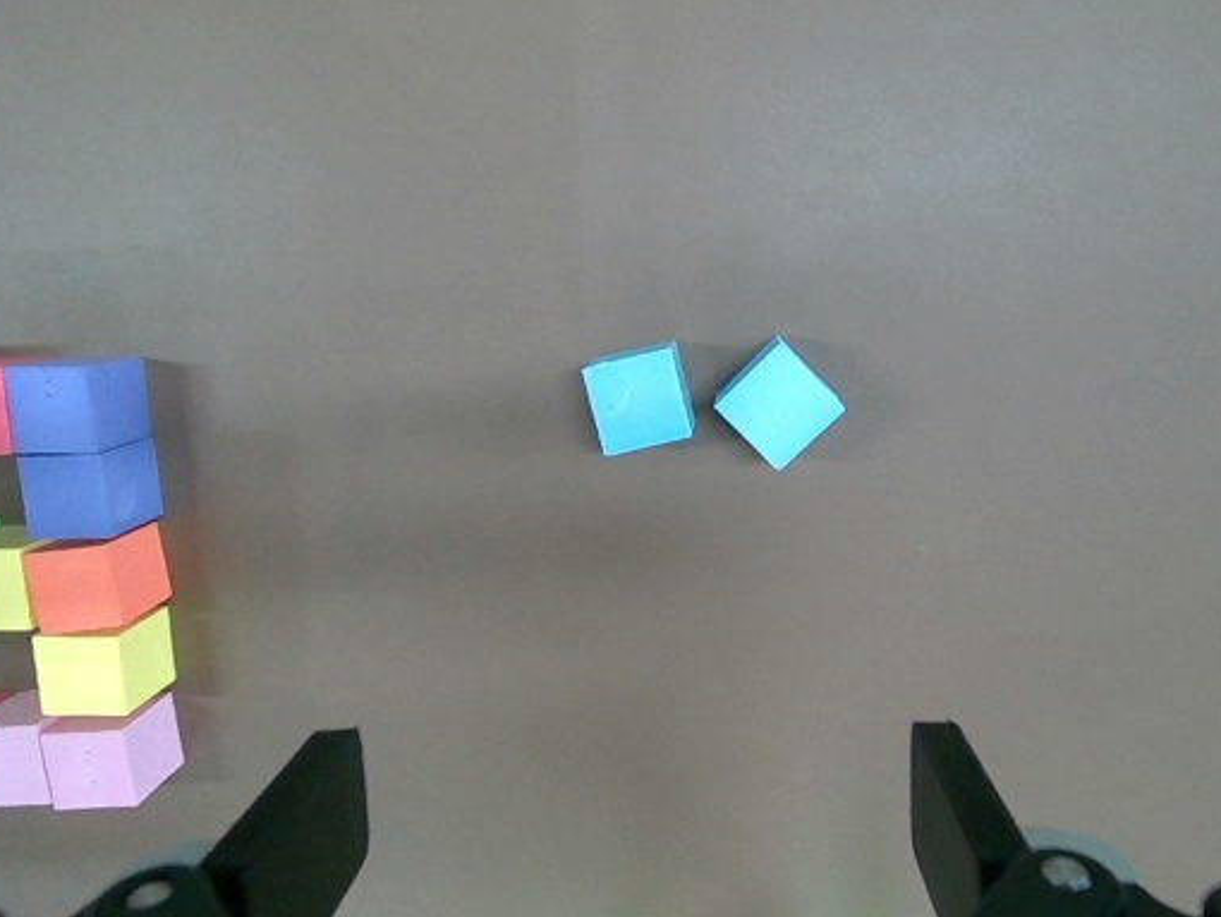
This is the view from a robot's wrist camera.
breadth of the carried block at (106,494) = 6 cm.
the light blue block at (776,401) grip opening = 6 cm.
